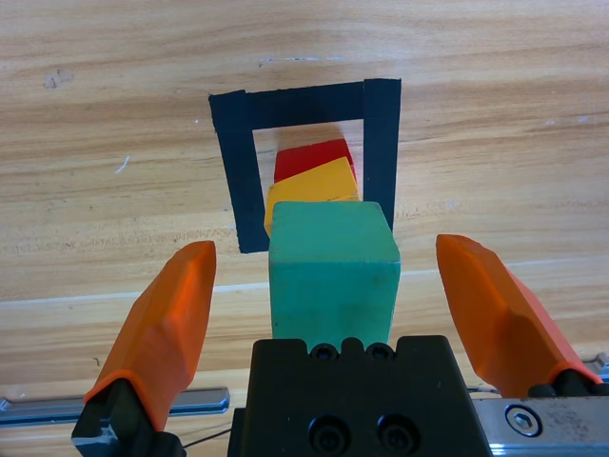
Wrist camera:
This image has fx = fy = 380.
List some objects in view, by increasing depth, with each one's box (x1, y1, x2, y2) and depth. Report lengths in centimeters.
- metal rail: [473, 397, 609, 457], 6.5 cm
- green block: [269, 202, 401, 350], 10.9 cm
- yellow block: [265, 157, 360, 236], 16.0 cm
- red block: [274, 139, 357, 183], 19.8 cm
- black tape square: [209, 79, 401, 253], 20.5 cm
- metal rail: [0, 387, 230, 427], 32.1 cm

